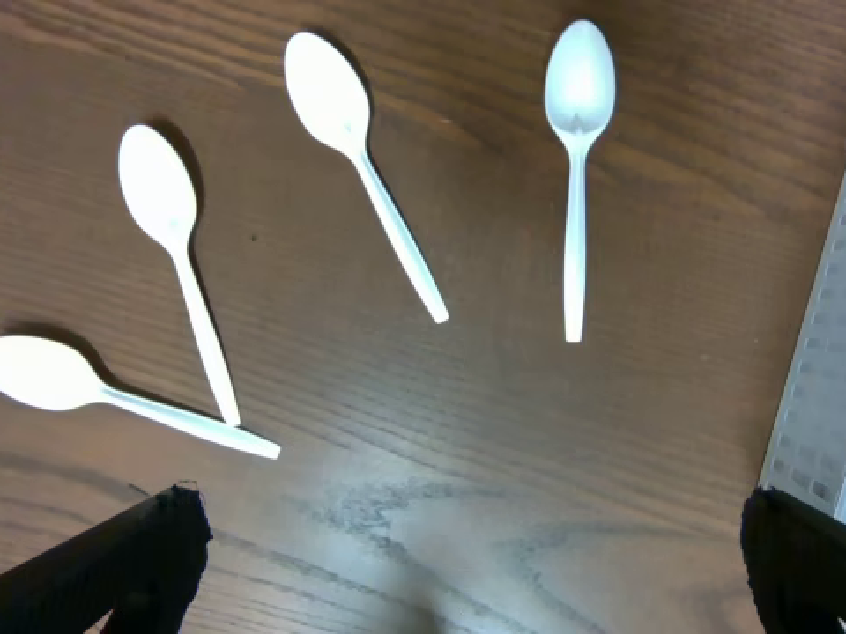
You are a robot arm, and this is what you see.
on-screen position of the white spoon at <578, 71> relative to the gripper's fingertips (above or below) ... Above.
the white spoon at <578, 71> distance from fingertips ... 26.9 cm.
